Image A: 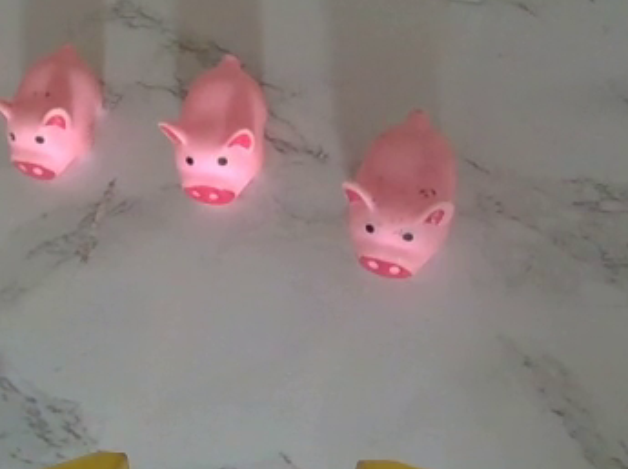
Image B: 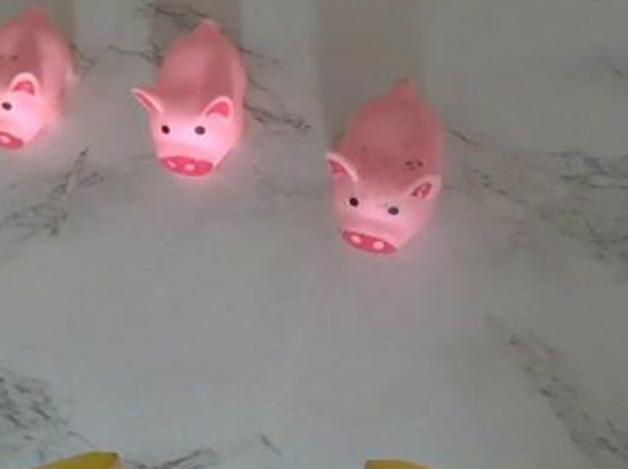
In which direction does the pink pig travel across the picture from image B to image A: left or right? Left
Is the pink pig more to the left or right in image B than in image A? Right
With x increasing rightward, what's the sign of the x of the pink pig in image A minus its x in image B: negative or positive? Negative
